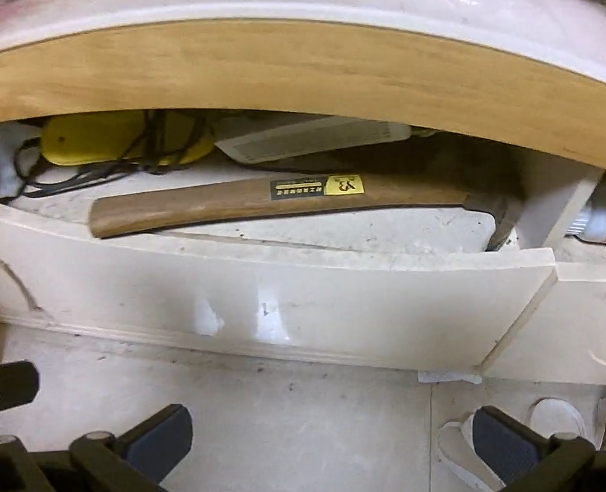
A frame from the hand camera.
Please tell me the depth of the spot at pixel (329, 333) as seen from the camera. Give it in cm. About 35.6 cm.
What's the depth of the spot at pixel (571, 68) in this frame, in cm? About 15.4 cm.
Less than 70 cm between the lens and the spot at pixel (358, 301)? Yes.
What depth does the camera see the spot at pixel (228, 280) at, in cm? About 31.4 cm.
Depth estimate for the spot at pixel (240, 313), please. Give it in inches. About 13.7 in.
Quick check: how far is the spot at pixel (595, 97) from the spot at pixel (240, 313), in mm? About 292 mm.
